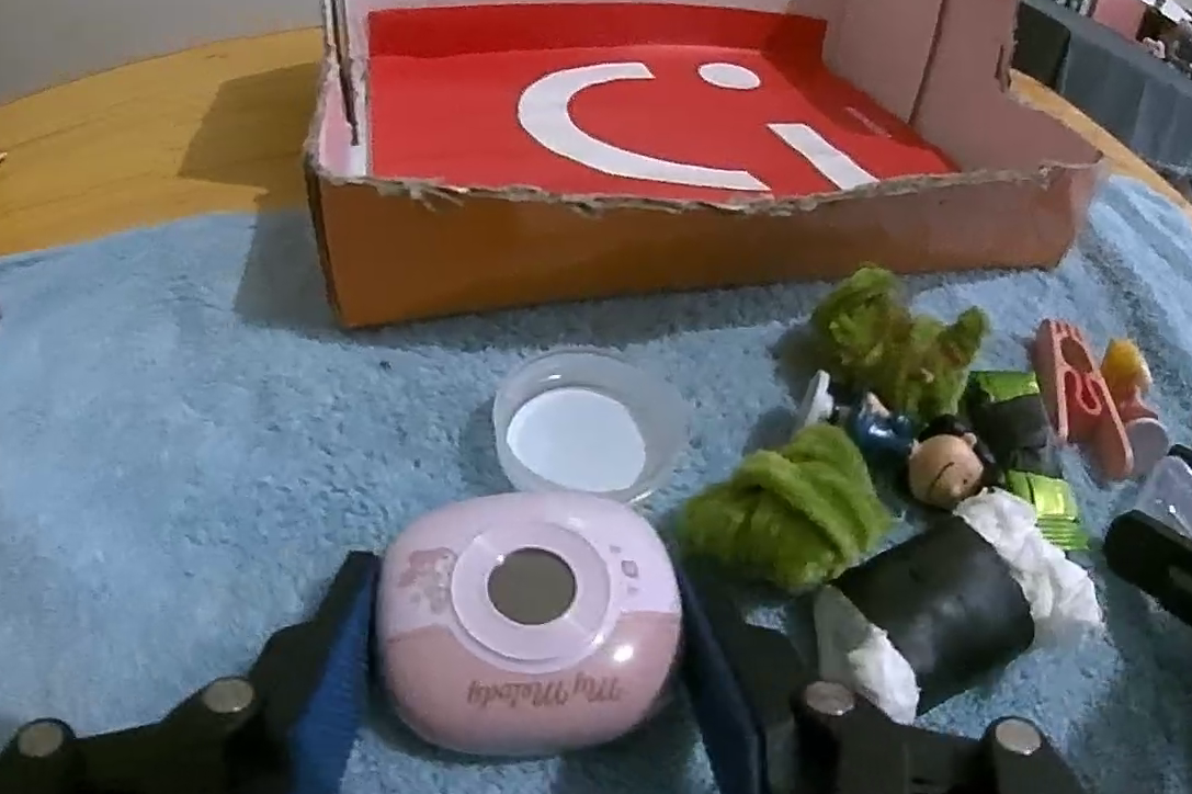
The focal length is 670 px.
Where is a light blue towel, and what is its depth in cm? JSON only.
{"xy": [72, 520], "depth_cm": 12.8}
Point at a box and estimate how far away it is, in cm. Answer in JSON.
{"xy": [590, 75], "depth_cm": 29.3}
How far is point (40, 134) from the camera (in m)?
0.290
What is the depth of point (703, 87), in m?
0.294
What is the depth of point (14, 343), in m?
0.165
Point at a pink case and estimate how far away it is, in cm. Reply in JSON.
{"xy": [480, 683], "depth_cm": 9.4}
